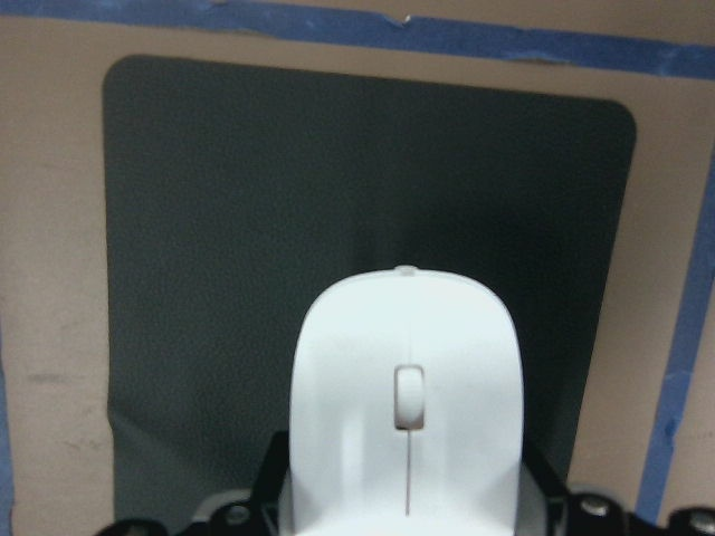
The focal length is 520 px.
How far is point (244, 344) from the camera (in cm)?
17.5
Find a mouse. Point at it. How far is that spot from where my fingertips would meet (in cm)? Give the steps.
Where the fingertips would meet: at (398, 455), depth ≈ 16.0 cm
Mouse: at (408, 384), depth ≈ 12.8 cm
Forward = object depth - fingertip depth = 12.8 - 16.0 = -3.2 cm
Right of the fingertips ≈ 0.0 cm
Down from the fingertips ≈ -2.9 cm
Distance = √(forward² + right² + down²) = √((-3.2)² + 0.0² + (-2.9)²) = 4.3 cm
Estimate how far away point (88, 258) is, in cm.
16.7
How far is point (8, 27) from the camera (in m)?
0.151
